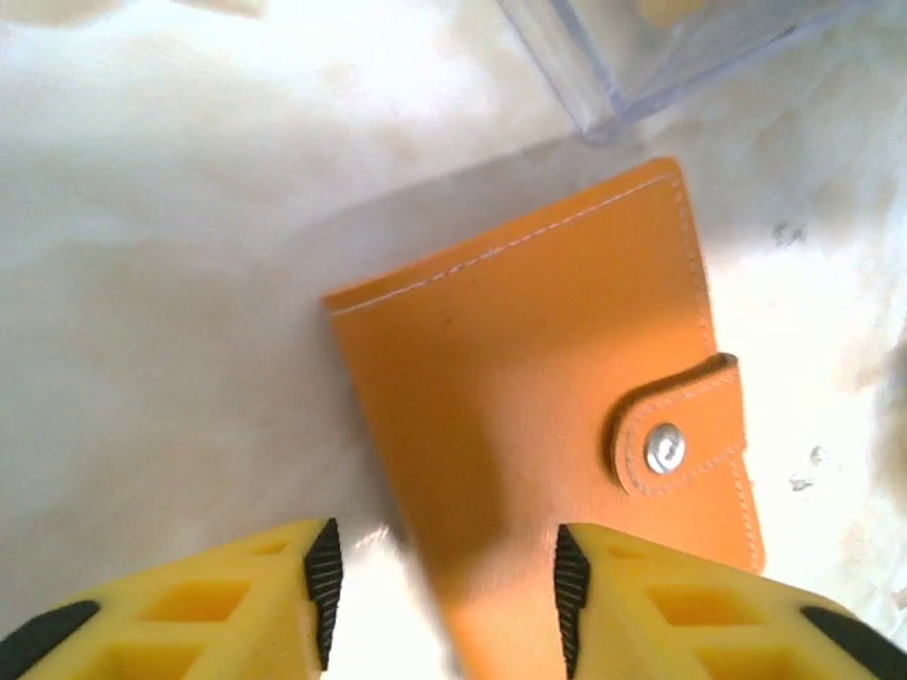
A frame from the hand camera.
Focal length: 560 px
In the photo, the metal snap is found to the right of the gripper.
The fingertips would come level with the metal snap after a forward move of 21 mm.
